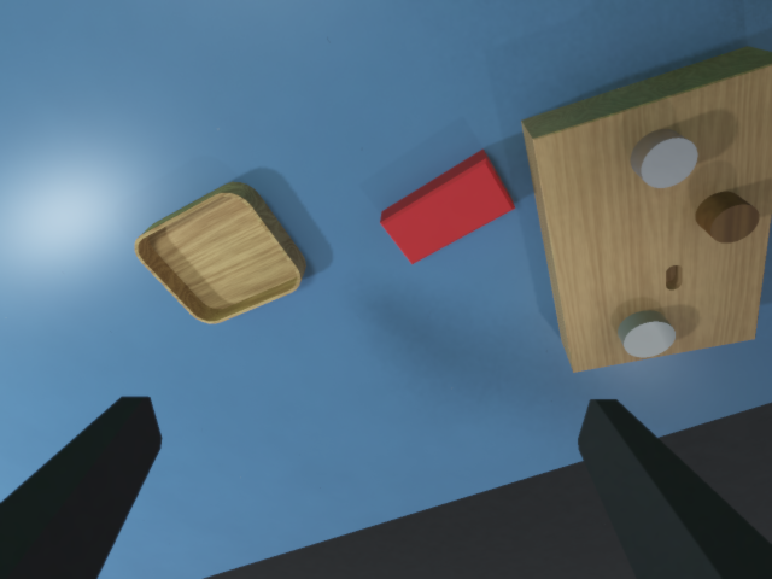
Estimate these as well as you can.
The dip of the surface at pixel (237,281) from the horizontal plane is 0 deg.
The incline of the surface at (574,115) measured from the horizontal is 90 deg.
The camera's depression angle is 54 deg.
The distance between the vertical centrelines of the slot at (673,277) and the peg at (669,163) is 0.057 m.
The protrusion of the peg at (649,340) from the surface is 0.008 m.
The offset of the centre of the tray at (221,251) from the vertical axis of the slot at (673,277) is 0.202 m.
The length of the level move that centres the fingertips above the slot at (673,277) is 0.119 m.
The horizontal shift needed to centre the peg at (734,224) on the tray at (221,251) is 0.211 m.
